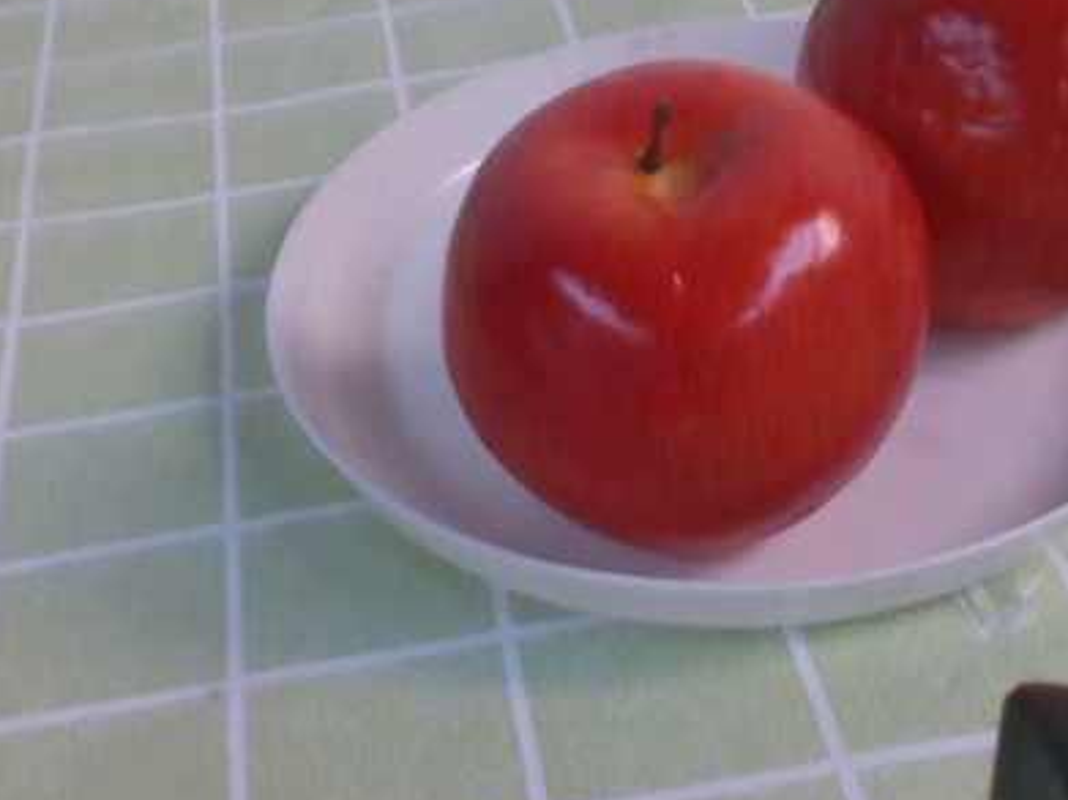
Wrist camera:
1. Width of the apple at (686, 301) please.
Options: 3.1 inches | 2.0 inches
3.1 inches
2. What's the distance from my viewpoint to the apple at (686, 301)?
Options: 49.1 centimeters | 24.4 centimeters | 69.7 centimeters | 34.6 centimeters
24.4 centimeters
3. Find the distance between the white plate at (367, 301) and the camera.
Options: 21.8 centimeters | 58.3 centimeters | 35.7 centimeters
35.7 centimeters
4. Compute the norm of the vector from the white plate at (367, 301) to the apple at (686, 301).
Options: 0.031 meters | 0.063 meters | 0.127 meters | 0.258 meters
0.127 meters
